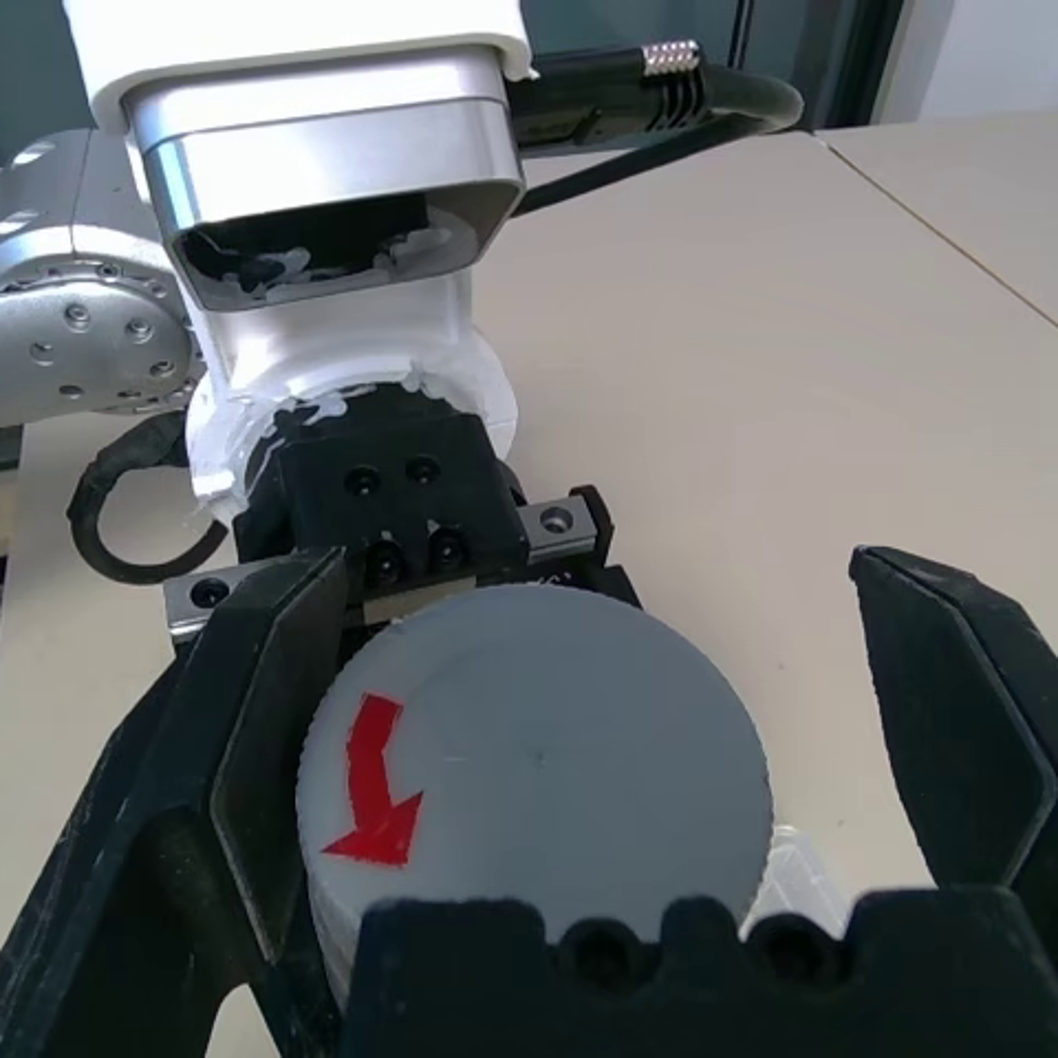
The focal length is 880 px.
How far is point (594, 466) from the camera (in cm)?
45.0
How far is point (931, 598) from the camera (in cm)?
10.3
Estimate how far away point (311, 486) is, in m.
0.150
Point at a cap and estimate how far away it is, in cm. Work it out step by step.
Position in the image: (536, 772)
Opposite edges: (299, 823), (753, 725)
Size in the image = √((753 − 299)² + (823 − 725)²) = 464 px
Real size ≈ 5.1 cm
Depth = focal length × real size / size in the image = 880 × 5.1 / 464 = 9.7 cm
